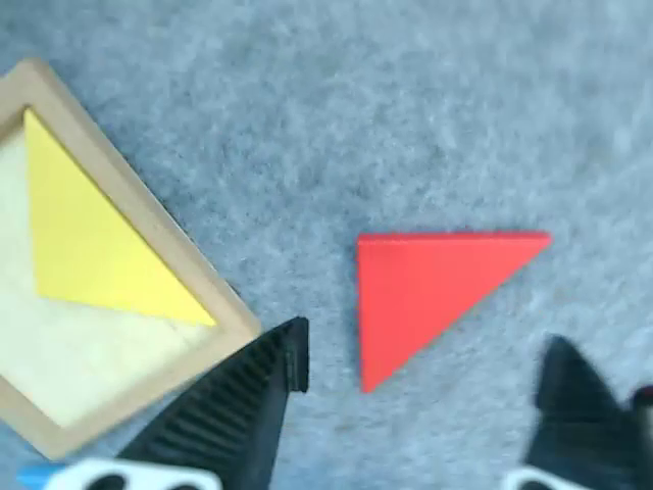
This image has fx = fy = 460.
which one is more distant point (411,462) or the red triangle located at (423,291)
Point (411,462)
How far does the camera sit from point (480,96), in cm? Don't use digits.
Fifteen centimetres
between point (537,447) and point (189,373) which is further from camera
Point (189,373)
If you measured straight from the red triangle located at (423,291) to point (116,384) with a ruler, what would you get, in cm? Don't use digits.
Fourteen centimetres
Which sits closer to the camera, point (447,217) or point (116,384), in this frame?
Point (447,217)
